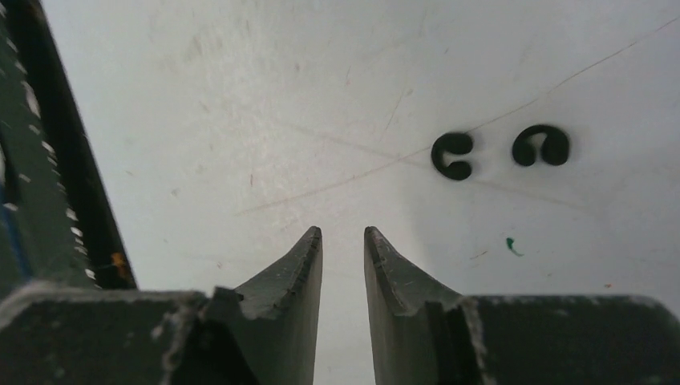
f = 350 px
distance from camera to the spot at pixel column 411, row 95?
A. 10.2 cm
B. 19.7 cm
B

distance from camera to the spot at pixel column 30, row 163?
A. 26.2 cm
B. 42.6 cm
A

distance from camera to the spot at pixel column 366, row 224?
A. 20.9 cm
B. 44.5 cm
A

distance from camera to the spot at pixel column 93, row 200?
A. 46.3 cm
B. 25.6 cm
B

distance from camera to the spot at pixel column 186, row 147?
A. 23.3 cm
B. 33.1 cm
A

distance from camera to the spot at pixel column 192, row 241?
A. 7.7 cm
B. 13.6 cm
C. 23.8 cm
C

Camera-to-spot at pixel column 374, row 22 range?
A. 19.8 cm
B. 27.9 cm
A

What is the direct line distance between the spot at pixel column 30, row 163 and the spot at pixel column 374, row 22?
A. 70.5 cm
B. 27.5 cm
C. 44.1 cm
B

